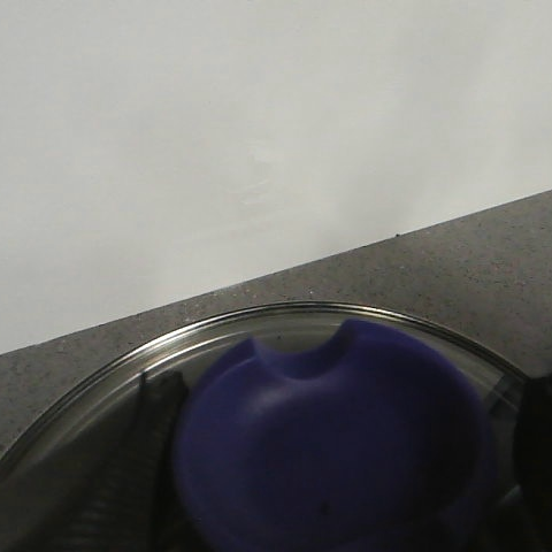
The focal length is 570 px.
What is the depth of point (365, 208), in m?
0.469
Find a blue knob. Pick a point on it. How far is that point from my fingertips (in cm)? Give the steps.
Where the fingertips would meet: at (356, 414), depth ≈ 11.6 cm
Blue knob: at (336, 450), depth ≈ 10.4 cm
Ahead = object depth − fingertip depth = 10.4 − 11.6 = -1.2 cm
Right of the fingertips ≈ -0.4 cm
Down from the fingertips ≈ 0.3 cm
Straight-line distance = √(ahead² + right² + down²) = √((-1.2)² + (-0.4)² + 0.3²) = 1.3 cm
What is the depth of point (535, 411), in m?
0.105
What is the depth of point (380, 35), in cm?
38.6
